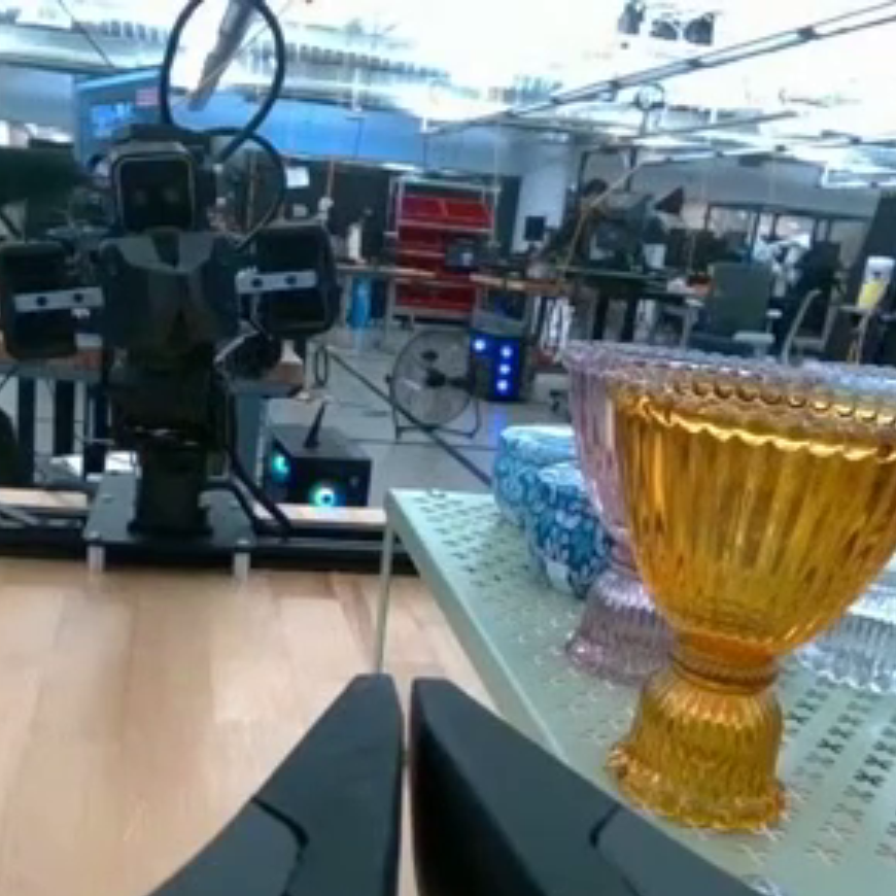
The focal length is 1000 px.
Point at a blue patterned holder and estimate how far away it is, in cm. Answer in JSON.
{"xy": [539, 446], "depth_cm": 42.8}
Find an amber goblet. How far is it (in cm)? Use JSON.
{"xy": [777, 468], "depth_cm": 18.3}
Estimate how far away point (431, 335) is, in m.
5.007
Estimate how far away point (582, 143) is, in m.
4.807
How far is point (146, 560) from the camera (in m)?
0.747
